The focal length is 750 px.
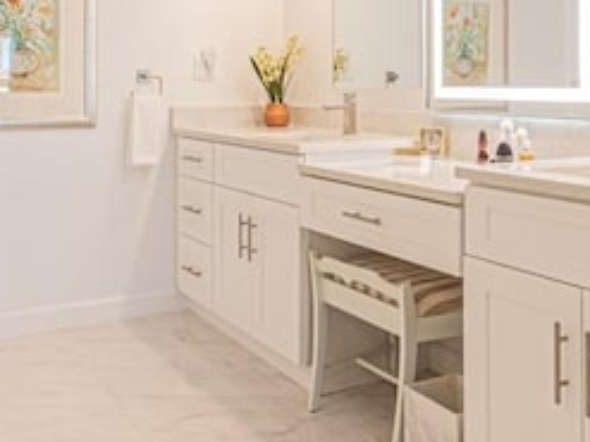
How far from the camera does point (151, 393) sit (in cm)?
282

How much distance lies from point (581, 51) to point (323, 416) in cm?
148

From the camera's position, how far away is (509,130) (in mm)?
2484

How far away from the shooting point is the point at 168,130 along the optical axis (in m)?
3.59

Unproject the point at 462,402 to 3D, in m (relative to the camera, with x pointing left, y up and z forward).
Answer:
(-0.45, -0.48, 2.15)

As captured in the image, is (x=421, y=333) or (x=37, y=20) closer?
(x=421, y=333)

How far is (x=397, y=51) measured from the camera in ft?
10.2

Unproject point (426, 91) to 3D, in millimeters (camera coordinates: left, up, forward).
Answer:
(-520, 525, 2986)

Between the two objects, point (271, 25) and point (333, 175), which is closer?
point (333, 175)

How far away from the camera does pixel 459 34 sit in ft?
9.27

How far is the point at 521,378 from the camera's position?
183 centimetres

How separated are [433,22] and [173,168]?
1.46 metres

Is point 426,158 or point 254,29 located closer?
point 426,158

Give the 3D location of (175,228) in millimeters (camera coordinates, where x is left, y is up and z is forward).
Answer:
(596, -24, 3695)

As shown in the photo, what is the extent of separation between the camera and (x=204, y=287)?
11.1ft

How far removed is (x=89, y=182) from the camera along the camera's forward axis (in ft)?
11.3

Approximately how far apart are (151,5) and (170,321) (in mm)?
1515

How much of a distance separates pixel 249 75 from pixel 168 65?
0.45 metres

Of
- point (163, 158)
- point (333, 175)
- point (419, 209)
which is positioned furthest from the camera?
point (163, 158)

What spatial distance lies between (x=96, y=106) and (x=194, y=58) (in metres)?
0.56

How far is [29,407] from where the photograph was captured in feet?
8.78

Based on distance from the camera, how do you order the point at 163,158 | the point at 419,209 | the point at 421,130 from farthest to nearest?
the point at 163,158 → the point at 421,130 → the point at 419,209

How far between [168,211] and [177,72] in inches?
27.0
